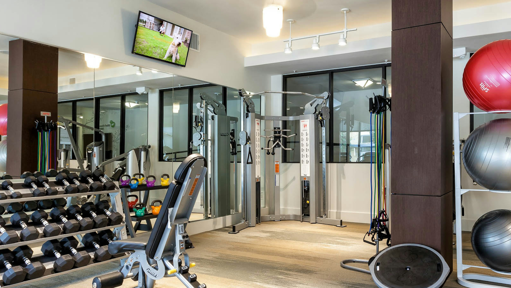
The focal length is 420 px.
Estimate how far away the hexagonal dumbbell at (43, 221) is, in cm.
334.8
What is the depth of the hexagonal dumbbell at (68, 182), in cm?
363.1
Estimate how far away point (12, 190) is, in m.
3.285
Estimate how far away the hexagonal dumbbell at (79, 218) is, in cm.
358.4
